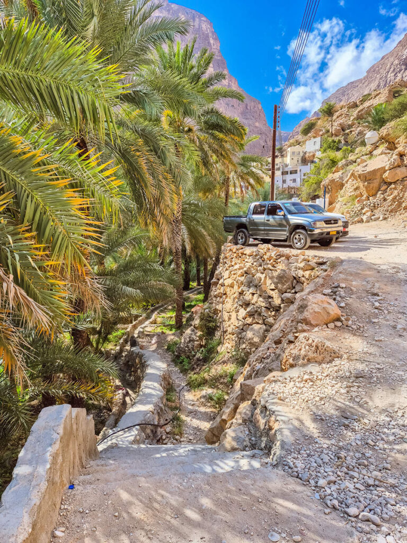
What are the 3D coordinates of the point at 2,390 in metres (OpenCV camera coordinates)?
(-3.19, 1.89, 5.08)

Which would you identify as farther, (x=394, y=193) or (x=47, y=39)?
(x=394, y=193)

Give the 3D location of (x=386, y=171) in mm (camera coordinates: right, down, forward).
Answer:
(10437, -5694, 18234)

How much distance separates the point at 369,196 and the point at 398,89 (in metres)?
41.1

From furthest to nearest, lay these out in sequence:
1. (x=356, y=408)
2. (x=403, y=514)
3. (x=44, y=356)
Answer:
(x=44, y=356)
(x=356, y=408)
(x=403, y=514)

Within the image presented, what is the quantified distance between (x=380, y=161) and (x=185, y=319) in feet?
48.5

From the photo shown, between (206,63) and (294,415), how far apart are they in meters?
15.8

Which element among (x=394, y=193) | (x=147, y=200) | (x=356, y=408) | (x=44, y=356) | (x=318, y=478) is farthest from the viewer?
(x=394, y=193)

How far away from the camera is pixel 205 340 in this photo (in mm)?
12672

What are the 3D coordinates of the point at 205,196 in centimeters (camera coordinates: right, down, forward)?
(12, -475, 2041)

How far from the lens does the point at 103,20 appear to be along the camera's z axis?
6.96 meters

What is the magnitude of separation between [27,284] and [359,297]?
652 cm

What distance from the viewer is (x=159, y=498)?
10.2 feet

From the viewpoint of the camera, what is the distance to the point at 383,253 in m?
9.98

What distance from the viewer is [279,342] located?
7.45m

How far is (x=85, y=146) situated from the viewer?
7273 millimetres

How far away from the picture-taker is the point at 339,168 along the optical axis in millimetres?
27562

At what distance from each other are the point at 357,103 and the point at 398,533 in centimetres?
7004

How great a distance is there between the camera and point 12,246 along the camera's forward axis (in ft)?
10.7

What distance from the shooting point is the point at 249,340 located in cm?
1004

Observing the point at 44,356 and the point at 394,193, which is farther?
the point at 394,193

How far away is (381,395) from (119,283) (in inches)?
314

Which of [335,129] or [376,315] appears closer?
[376,315]
